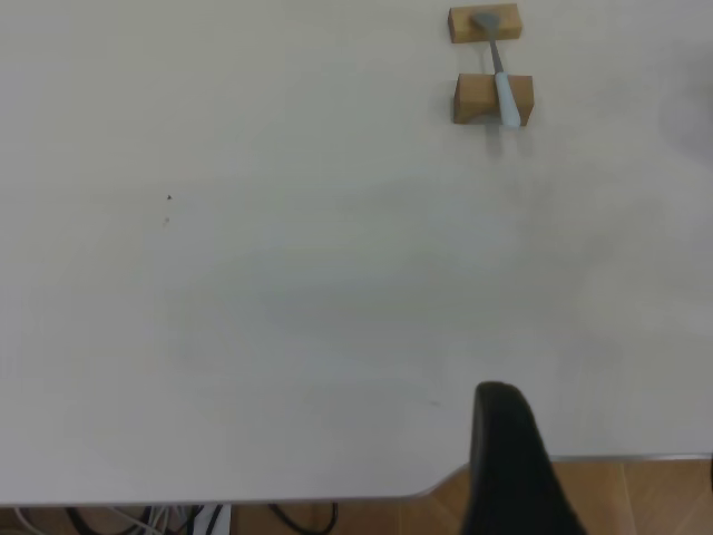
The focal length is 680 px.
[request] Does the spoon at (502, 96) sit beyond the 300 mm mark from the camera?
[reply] Yes.
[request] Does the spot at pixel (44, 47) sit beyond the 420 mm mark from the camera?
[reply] Yes.
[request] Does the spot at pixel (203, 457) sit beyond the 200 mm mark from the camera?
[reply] Yes.
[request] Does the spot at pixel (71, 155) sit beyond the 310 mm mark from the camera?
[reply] Yes.
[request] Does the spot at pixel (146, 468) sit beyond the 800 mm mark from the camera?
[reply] No.
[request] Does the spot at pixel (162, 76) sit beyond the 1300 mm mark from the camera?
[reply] No.
